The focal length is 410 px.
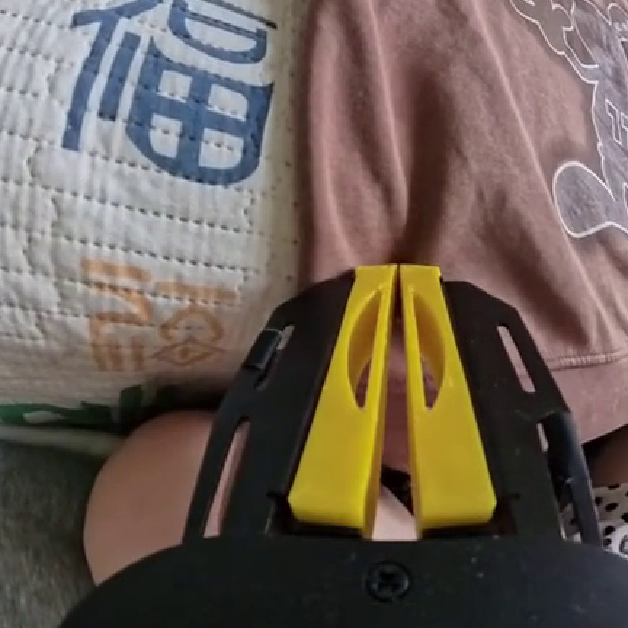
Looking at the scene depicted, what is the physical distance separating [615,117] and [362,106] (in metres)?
0.36

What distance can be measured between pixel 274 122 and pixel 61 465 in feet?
0.80

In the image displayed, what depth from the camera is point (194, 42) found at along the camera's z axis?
152 mm

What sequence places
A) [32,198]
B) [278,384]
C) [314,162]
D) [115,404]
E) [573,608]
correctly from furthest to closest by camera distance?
[115,404]
[314,162]
[32,198]
[278,384]
[573,608]

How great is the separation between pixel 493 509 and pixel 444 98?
21.4cm

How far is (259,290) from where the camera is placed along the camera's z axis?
17.4 centimetres

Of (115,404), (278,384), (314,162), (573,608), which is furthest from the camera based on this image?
(115,404)

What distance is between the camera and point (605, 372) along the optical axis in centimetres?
25.5

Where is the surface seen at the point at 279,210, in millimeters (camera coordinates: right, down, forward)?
(-15, -43, 168)

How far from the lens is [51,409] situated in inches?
9.00

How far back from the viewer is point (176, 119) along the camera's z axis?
0.15 m

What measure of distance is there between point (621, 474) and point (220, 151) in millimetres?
744

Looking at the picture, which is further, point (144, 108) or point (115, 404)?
point (115, 404)

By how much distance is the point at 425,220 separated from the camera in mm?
192

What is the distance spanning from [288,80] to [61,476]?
0.856 feet

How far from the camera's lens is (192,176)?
15.3 centimetres

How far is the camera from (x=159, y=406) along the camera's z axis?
0.835 ft

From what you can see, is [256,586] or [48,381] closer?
[256,586]

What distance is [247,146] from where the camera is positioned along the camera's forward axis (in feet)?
0.53

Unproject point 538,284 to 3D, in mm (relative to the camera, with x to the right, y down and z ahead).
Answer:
(134, -16, 219)

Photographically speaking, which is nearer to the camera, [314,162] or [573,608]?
[573,608]

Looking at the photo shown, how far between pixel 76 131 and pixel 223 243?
0.239ft

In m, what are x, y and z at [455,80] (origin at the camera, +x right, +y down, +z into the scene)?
(0.081, -0.139, 0.206)
